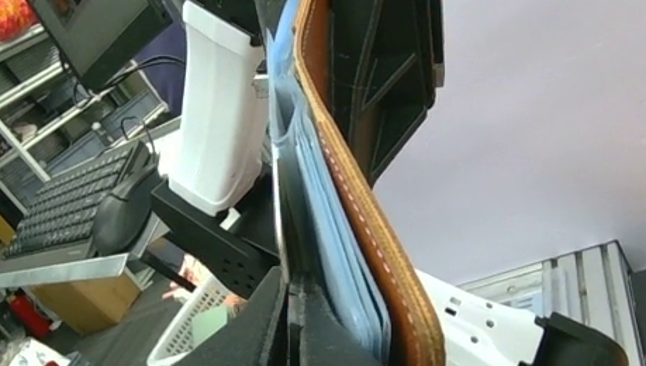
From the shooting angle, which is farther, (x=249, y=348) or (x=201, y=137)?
(x=201, y=137)

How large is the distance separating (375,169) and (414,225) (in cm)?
58.3

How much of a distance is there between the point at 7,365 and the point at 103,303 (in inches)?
32.48

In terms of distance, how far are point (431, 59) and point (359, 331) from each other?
13.8cm

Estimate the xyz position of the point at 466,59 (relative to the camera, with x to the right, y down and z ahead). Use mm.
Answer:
(155, -133, 660)

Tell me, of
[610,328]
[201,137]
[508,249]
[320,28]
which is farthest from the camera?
[508,249]

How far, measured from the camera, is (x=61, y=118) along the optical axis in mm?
4356

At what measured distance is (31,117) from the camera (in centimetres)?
429.5

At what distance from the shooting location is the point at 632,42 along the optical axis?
60.3 centimetres

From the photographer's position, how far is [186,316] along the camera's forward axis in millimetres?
1007

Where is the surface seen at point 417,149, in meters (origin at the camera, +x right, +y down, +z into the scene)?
(0.113, -0.039, 0.731)

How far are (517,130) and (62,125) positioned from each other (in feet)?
14.012

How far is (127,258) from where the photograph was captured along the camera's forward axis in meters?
0.533

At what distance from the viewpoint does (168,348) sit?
0.946m

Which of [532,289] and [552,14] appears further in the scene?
[532,289]

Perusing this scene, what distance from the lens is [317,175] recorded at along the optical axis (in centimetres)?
13.1

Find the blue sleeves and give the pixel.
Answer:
[324, 224]

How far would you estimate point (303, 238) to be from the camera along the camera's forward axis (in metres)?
0.134
